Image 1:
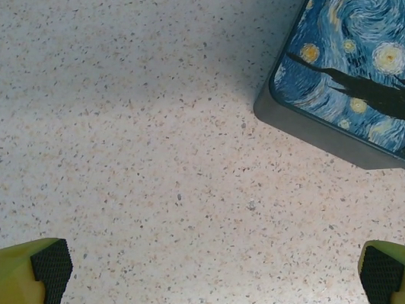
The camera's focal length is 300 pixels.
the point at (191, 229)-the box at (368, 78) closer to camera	the box at (368, 78)
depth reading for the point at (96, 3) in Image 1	28 cm
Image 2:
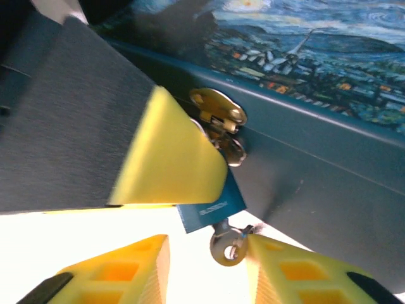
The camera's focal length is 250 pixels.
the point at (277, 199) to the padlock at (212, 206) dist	4 cm
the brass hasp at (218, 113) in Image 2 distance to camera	9 cm
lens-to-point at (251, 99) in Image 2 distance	8 cm
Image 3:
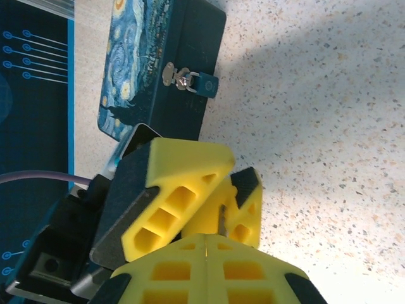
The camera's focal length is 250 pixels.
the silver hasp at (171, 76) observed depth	25 cm
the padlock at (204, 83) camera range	27 cm
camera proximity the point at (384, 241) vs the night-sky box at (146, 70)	the point at (384, 241)
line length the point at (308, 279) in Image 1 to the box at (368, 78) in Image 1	17 cm
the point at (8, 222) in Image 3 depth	59 cm
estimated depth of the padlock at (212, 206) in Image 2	9 cm
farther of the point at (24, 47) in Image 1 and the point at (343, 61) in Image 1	the point at (24, 47) in Image 1
